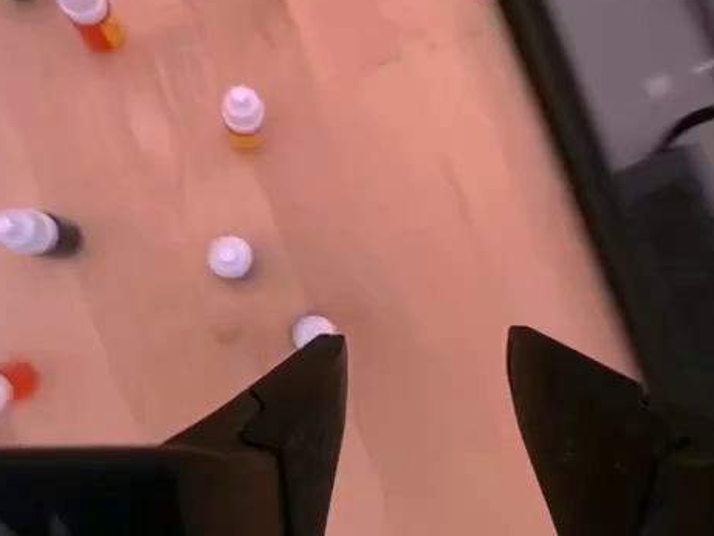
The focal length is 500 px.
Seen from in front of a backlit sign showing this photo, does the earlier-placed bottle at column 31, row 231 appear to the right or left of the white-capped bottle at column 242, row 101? left
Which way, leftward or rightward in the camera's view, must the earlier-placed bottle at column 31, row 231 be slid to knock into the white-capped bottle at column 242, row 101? rightward
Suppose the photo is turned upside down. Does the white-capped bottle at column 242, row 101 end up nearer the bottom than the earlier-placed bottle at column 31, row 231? yes
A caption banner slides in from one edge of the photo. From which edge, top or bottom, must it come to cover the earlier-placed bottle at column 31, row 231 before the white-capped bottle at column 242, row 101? bottom
